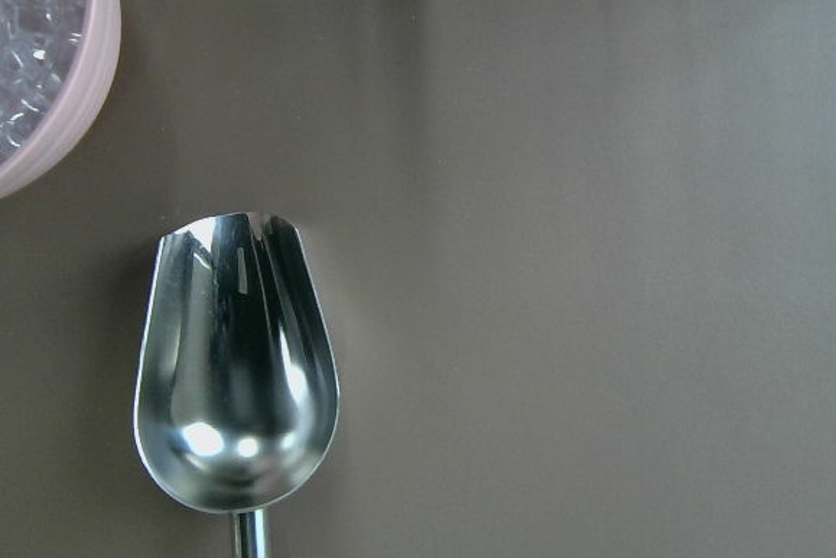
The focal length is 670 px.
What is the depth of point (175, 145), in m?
0.355
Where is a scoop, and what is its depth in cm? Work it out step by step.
Position in the image: (236, 393)
Edge pixels: (137, 394), (336, 419)
Span in pixels = sqrt((336 - 137)^2 + (419 - 394)^2) = 201 px
True span ≈ 9.6 cm
Depth = focal length * true span / span in pixels = 670 * 9.6 / 201 = 32.0 cm
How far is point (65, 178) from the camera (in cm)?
35.1
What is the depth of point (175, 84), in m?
0.355
